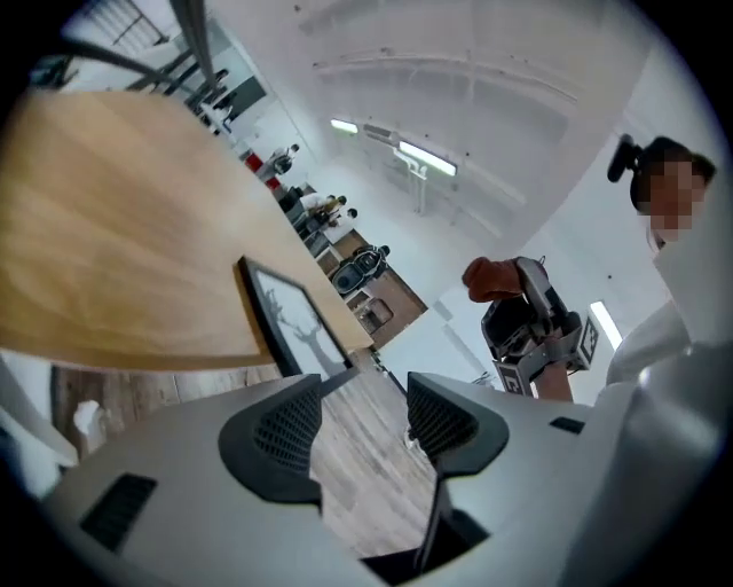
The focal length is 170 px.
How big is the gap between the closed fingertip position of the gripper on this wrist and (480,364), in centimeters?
362.6

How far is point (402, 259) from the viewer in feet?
12.39

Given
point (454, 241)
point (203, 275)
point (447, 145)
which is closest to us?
point (203, 275)

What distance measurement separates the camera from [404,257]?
3773 millimetres

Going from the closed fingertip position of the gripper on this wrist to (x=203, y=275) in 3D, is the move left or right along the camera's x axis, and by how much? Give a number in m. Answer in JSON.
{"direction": "left", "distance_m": 0.222}

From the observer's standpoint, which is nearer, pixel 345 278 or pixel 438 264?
pixel 345 278

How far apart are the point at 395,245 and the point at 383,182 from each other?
85.65 inches

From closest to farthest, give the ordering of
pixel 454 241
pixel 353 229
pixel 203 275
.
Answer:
pixel 203 275, pixel 454 241, pixel 353 229

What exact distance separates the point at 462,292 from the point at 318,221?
10.831 ft

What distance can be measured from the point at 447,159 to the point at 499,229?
1570mm

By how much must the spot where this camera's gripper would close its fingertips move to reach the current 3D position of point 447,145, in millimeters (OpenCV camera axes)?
(1464, -2694, 2275)

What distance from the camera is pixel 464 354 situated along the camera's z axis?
2.88m

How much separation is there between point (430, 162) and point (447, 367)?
366.0 cm

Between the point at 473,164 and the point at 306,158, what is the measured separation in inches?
211.49

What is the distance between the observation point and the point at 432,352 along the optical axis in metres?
3.08

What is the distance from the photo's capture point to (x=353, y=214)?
13.330ft

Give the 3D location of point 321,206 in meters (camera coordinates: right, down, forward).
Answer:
(-0.960, -1.865, 3.515)

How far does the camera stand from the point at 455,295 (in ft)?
10.44

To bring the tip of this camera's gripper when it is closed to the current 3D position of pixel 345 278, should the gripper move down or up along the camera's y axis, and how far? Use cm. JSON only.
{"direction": "up", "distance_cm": 25.3}

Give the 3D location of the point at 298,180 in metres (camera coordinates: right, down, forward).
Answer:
(-2.433, -4.067, 5.461)

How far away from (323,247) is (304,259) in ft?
12.03

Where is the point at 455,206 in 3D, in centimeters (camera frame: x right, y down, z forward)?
(190.7, -180.4, 321.8)

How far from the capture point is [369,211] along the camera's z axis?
172.23 inches

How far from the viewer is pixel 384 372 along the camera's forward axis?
3.19 m

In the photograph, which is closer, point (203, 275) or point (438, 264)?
point (203, 275)

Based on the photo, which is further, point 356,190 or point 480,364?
point 356,190

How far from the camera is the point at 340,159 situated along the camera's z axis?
17.539 feet
